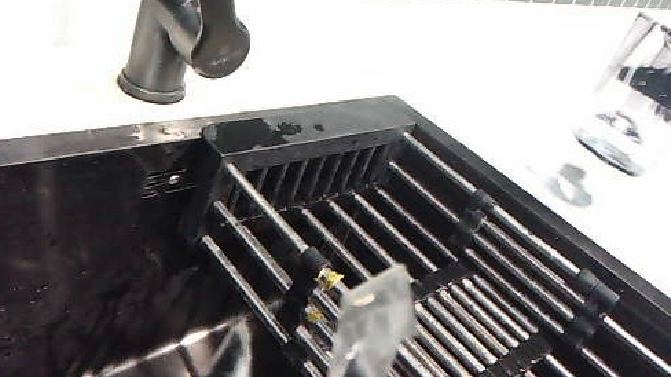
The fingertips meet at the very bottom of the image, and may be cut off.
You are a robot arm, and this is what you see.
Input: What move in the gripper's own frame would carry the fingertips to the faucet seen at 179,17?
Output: left 10.2 cm; down 5.7 cm; forward 31.0 cm
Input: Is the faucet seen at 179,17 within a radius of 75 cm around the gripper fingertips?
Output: yep
